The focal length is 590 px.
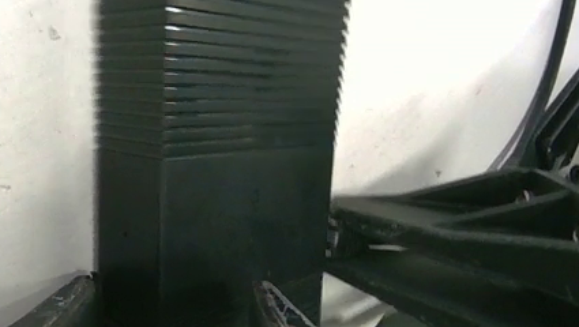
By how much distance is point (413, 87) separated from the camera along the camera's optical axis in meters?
0.260

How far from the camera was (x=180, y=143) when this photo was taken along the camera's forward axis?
130 mm

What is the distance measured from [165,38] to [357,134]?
0.119m

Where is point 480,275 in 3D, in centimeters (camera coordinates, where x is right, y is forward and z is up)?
(5.8, 19.1, -3.5)

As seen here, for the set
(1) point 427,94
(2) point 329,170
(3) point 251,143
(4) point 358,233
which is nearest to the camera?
(3) point 251,143

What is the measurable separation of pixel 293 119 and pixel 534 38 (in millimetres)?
247

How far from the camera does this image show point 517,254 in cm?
18.4

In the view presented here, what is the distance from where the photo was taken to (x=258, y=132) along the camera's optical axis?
14.7 centimetres

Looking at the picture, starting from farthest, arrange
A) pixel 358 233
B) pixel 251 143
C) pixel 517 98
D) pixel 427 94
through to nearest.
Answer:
pixel 517 98, pixel 427 94, pixel 358 233, pixel 251 143

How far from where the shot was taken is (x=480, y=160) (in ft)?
1.072

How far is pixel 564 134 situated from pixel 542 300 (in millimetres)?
231

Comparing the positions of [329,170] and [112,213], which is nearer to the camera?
[112,213]

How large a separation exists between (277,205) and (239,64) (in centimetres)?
3.8

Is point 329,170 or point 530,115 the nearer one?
point 329,170

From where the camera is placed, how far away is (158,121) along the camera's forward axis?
0.126m

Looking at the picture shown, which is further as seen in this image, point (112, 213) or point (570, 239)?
point (570, 239)

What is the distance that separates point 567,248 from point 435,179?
11.4 centimetres

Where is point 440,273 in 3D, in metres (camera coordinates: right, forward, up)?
(0.051, 0.209, -0.038)

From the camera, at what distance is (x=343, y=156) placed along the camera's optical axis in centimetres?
22.7

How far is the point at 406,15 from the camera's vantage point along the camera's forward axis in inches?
9.73

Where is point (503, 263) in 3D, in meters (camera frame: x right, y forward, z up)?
(0.063, 0.186, -0.030)

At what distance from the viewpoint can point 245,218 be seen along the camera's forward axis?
14.8 centimetres

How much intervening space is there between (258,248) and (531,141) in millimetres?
275
